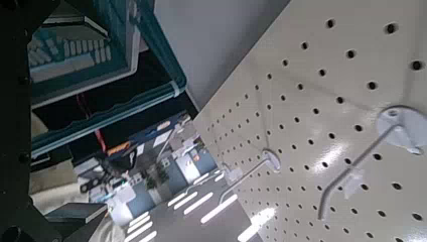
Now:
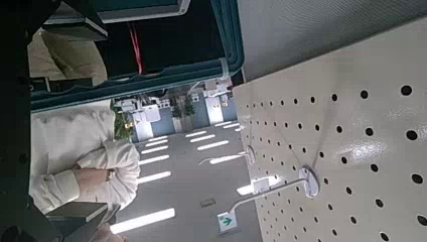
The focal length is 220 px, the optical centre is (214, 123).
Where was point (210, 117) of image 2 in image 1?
[187, 176]
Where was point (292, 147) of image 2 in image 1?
[250, 141]
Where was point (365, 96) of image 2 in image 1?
[270, 76]
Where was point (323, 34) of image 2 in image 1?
[237, 54]
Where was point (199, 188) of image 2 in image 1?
out of view
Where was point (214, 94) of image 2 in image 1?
[183, 152]
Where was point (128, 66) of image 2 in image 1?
[90, 147]
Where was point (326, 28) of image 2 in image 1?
[237, 49]
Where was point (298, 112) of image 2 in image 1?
[242, 111]
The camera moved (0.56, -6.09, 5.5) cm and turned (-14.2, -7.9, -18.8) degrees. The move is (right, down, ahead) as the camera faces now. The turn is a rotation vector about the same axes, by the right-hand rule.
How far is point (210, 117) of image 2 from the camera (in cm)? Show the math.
Match in image 1: (187, 176)
Lens distortion: small
Corrected for the turn = (187, 176) rotated by (14.2, 7.9, 18.8) degrees = (211, 115)
Shift in y = 115 - 117 = -2 px, too small to triangulate
Depth by eye ~ 663.0 cm
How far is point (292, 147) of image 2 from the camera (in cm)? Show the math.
Match in image 1: (250, 141)
Lens distortion: small
Corrected for the turn = (250, 141) rotated by (14.2, 7.9, 18.8) degrees = (283, 103)
Shift in y = 103 - 147 = -44 px
Pixels from centre = 103 - 123 = -20 px
Depth = (focal length * move down - pixels from centre * move ahead) / shift = (220 * (-6.09) - (-20) * 5.5) / (-44) = (-1339.8 - (-110)) / (-44) = -1229.8 / (-44) = 27.9 cm
